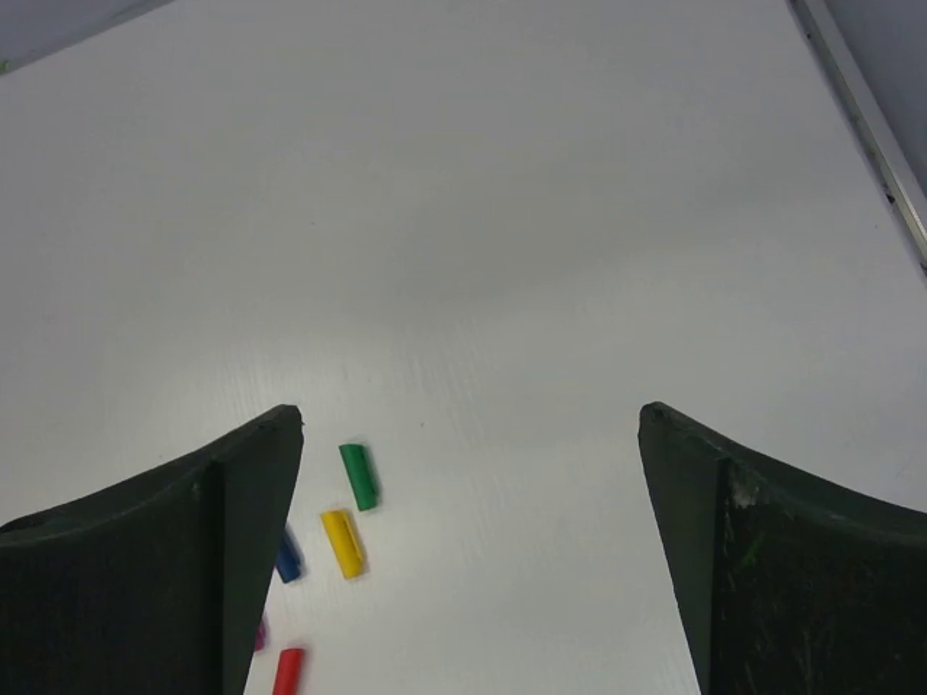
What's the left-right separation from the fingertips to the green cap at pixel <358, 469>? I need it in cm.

The side offset from the fingertips to the green cap at pixel <358, 469> works out to 6.8 cm left.

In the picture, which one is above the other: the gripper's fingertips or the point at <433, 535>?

The gripper's fingertips appear above the point at <433, 535> in the picture.

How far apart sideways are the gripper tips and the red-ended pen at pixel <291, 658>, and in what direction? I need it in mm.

The lateral offset of the red-ended pen at pixel <291, 658> from the gripper fingertips is 105 mm left.

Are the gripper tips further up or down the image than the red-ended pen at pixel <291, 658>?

In the image, the gripper tips appear further up.

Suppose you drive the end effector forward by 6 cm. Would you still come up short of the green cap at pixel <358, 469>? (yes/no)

yes

